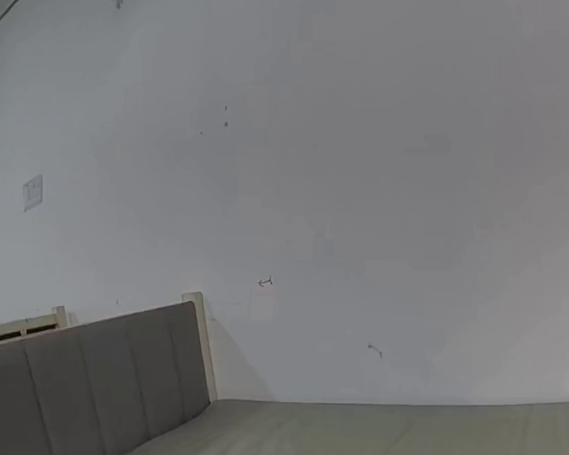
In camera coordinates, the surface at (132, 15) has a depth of one hundred fifty-eight centimetres.
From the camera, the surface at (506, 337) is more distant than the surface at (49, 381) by fifteen centimetres.
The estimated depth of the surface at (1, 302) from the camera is two hundred six centimetres.
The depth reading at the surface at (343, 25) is one hundred fourteen centimetres.
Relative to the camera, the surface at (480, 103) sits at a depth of ninety-six centimetres.
